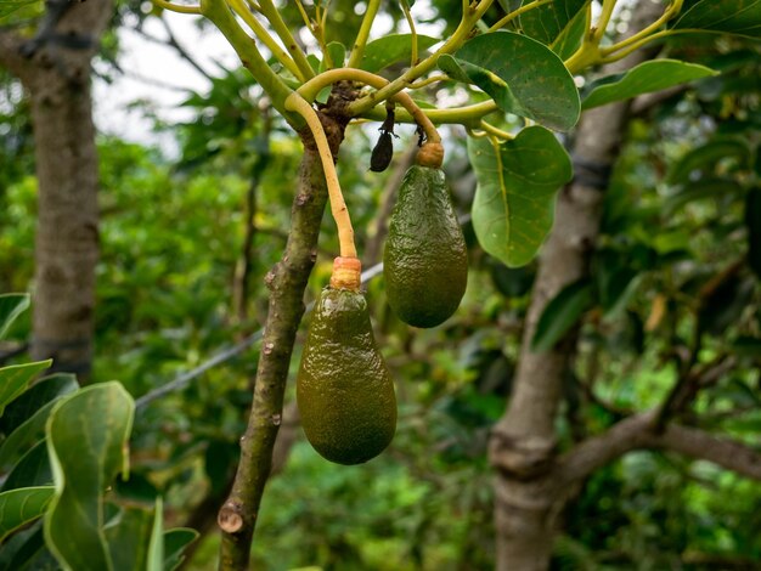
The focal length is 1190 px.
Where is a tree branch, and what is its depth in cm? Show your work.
Location: (276, 356)
Edges: (229, 567), (327, 119)
Size in pixels = √((327 − 229)² + (567 − 119)²) = 459 px
Actual size ≈ 28.7 cm
Depth = focal length × actual size ÷ size in pixels = 1190 × 28.7 ÷ 459 = 74.4 cm
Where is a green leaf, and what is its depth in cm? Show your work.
Location: (518, 77)
Edges: (461, 47), (579, 108)
Size in pixels = √((579 − 461)² + (108 − 47)²) = 133 px
Actual size ≈ 8.2 cm
Depth = focal length × actual size ÷ size in pixels = 1190 × 8.2 ÷ 133 = 73.4 cm
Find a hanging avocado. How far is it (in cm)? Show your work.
Location: (344, 382)
Edges: (334, 288), (353, 463)
Size in pixels = √((353 − 334)² + (463 − 288)²) = 176 px
Actual size ≈ 11.0 cm
Depth = focal length × actual size ÷ size in pixels = 1190 × 11.0 ÷ 176 = 74.4 cm
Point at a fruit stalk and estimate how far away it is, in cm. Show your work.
Location: (328, 174)
Edges: (297, 92), (355, 256)
Size in pixels = √((355 − 297)² + (256 − 92)²) = 174 px
Actual size ≈ 10.6 cm
Depth = focal length × actual size ÷ size in pixels = 1190 × 10.6 ÷ 174 = 72.5 cm
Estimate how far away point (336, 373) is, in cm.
74.3
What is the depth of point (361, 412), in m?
0.735
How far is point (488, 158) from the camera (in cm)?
93.1
